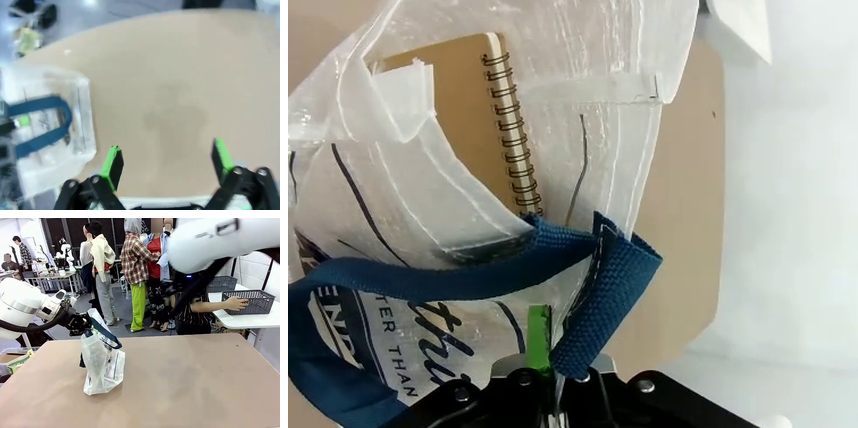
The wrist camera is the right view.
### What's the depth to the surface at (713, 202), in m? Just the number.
0.797

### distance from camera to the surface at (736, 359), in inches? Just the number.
51.6

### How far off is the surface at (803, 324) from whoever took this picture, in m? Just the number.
1.157

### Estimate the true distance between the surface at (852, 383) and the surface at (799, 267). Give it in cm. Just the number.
42.9

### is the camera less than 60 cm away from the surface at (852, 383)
no

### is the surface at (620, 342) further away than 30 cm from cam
yes

